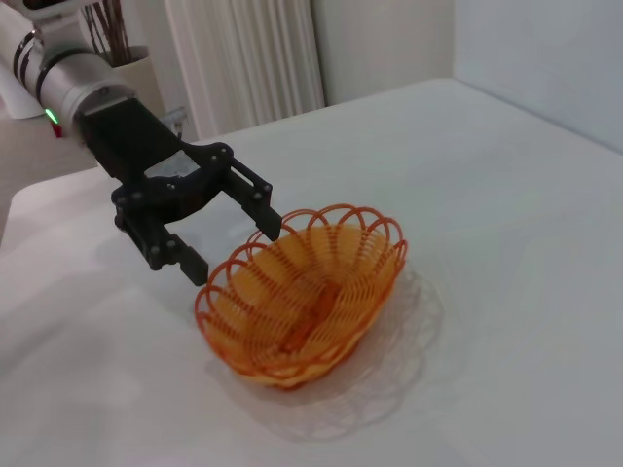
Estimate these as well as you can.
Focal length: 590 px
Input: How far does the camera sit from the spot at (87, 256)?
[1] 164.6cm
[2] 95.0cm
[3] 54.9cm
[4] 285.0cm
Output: [3] 54.9cm
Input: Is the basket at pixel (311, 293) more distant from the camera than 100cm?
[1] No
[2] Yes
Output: [1] No
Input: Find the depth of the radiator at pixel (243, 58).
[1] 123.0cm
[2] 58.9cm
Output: [1] 123.0cm
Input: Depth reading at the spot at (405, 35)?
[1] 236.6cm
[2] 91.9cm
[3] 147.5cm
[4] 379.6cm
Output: [2] 91.9cm
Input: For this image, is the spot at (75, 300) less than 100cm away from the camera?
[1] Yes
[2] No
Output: [1] Yes
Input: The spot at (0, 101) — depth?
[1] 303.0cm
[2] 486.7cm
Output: [1] 303.0cm
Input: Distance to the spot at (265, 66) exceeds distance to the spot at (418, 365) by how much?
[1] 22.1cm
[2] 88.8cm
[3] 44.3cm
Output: [2] 88.8cm
